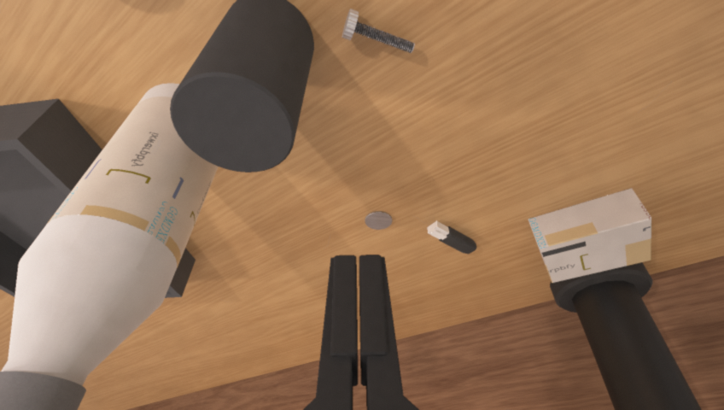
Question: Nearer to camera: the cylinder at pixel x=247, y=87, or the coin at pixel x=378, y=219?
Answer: It looks like the cylinder is nearer.

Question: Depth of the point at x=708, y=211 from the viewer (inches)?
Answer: Roughly 12.1 in.

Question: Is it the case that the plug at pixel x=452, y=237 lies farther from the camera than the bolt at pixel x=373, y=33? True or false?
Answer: True

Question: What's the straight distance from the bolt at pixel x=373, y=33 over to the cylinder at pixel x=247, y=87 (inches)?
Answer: The distance is about 3.5 in.

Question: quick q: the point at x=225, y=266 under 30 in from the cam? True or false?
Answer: True

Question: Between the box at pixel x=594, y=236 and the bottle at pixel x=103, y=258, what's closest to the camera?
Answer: Pretty sure it's the bottle.

